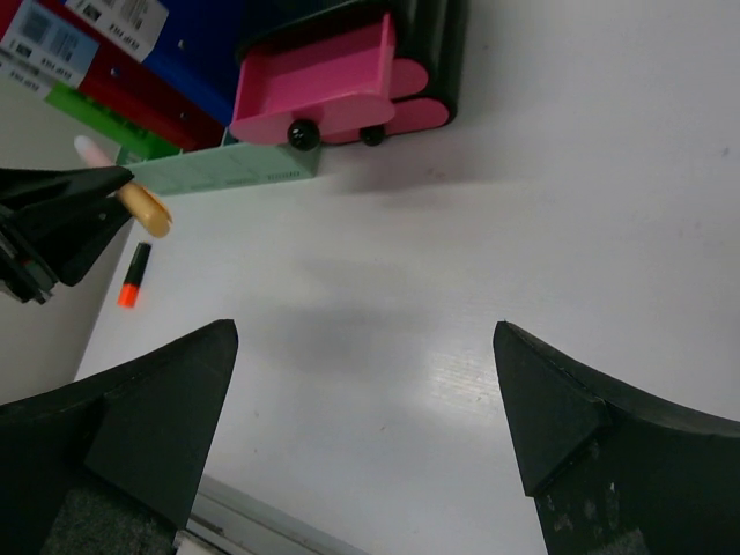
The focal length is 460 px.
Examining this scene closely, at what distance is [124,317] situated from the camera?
2.286 feet

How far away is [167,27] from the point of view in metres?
0.437

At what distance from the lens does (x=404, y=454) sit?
420mm

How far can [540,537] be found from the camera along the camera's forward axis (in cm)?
10.6

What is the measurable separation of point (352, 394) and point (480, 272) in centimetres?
18.0

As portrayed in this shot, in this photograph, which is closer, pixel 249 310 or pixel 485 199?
pixel 485 199

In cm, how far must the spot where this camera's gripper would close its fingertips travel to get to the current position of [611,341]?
29.4

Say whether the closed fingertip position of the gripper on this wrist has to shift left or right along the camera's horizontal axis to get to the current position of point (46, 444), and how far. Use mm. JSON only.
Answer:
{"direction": "left", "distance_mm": 43}

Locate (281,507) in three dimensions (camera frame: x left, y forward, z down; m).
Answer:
(0.102, 0.464, 0.240)

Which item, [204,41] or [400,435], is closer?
[400,435]

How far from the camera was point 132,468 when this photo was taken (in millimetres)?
89

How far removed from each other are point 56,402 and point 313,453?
16.45 inches

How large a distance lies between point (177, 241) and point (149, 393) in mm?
658

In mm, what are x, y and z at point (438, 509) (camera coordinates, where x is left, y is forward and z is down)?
(-51, 390, 203)

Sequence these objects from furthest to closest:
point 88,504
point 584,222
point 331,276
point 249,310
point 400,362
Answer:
point 249,310
point 331,276
point 400,362
point 584,222
point 88,504

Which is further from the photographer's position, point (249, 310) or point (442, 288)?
point (249, 310)

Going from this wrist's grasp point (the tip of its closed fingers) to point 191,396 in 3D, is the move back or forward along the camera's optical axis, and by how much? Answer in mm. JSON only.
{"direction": "back", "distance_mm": 34}

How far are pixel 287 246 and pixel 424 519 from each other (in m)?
0.347

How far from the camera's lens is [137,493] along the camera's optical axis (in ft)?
0.297

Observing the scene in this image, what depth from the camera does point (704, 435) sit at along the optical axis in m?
0.058

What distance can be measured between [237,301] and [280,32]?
0.322 metres

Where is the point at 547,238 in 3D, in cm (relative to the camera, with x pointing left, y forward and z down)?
(-15.5, 42.0, -3.3)

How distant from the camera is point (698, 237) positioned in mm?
361

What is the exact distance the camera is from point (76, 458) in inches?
2.87

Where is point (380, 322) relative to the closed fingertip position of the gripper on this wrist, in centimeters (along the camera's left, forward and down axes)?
(-0.7, 32.7, 3.1)

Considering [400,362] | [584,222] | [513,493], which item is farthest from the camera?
[400,362]

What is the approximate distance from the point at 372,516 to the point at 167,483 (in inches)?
14.20
